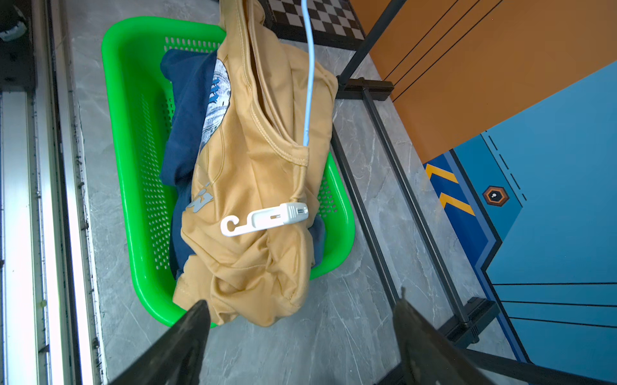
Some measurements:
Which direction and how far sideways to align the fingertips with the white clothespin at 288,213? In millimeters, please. left 12
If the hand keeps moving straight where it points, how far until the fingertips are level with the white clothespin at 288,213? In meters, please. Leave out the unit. 0.073
